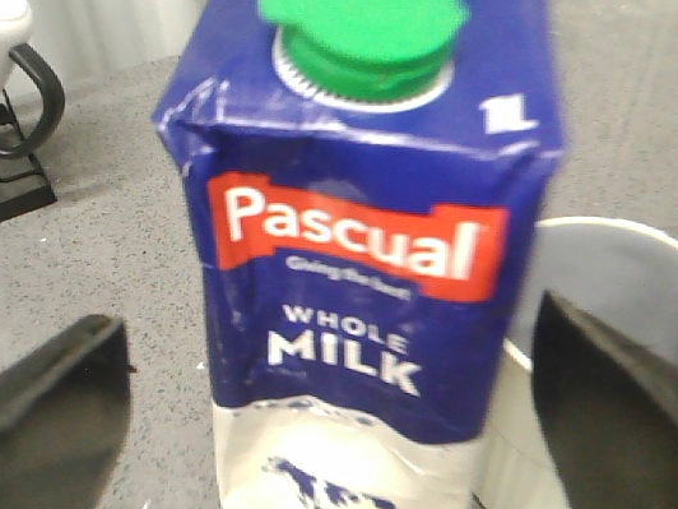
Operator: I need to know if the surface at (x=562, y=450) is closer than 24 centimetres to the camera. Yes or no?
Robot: yes
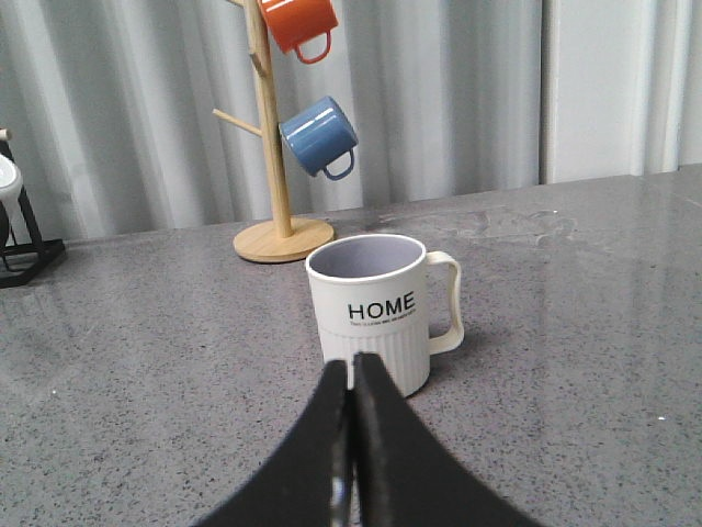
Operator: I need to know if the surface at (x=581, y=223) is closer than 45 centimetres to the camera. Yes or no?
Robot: no
